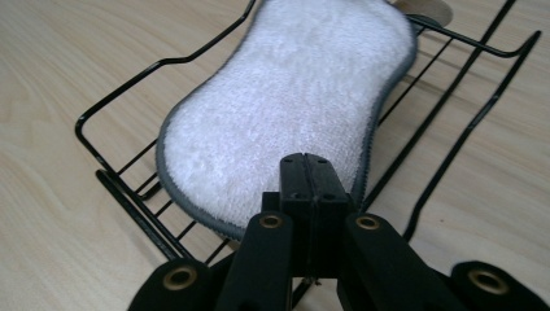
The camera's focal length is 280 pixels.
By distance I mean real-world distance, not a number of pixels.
Prompt: how far between the point at (252, 248) and the point at (492, 135)
Response: It's about 0.178 meters.

Prompt: Check whether the distance from the camera to the point at (252, 248) is below 0.04 meters.
Response: no

Prompt: Tell me the distance between the point at (127, 171) and the point at (510, 110).
Response: ~0.249 meters

Prompt: distance camera the point at (144, 135)
Response: I'd say 0.199 meters.

Prompt: The point at (492, 135): more than 0.35 meters from the lens or not?
Response: no

Prompt: What's the distance from my viewpoint to the point at (127, 171)?
Response: Somewhere near 0.185 meters.

Prompt: Please verify whether the lens is less than 0.09 meters from the point at (510, 110).
Response: no

Prompt: How much is the distance from the point at (46, 198) to the point at (144, 135)?
Response: Somewhere around 0.073 meters.

